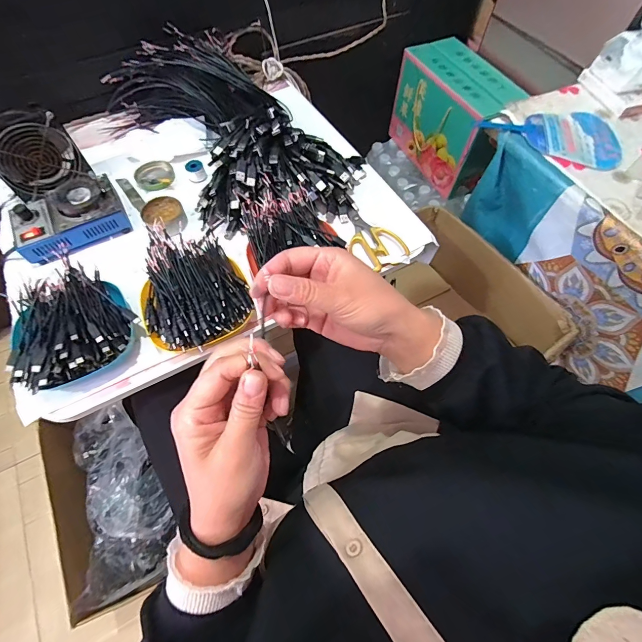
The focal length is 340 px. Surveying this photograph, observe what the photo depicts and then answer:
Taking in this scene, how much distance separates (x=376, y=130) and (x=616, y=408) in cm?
105.7

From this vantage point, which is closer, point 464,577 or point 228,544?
point 464,577

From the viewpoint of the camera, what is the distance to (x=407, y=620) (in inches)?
8.09

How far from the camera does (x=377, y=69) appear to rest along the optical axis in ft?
3.114

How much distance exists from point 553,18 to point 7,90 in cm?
106.8

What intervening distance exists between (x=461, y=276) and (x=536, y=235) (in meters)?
0.231

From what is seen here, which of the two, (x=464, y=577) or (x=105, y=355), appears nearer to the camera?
(x=464, y=577)

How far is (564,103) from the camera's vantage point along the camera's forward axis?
661 millimetres

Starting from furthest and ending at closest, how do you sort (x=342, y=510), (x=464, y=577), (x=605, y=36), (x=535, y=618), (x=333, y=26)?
(x=333, y=26) > (x=605, y=36) > (x=342, y=510) > (x=464, y=577) > (x=535, y=618)

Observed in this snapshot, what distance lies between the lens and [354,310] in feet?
0.878

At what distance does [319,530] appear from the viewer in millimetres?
270

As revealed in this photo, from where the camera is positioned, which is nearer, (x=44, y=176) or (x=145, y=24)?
(x=44, y=176)

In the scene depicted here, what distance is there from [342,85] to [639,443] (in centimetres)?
111.0

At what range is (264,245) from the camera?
0.477 m

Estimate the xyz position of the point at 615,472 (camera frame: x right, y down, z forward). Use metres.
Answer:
(0.174, 0.089, 0.202)

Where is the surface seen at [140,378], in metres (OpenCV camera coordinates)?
(-0.228, 0.073, 0.434)

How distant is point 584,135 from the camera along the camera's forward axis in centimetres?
61.1

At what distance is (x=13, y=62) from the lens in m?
0.581

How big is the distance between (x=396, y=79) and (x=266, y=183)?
701mm

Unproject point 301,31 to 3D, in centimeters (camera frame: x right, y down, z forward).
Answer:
(-4.6, -67.9, 80.6)

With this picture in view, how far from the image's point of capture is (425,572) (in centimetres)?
22.1

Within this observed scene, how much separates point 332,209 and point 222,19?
0.471 meters

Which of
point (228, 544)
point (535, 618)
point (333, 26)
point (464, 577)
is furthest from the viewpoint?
point (333, 26)
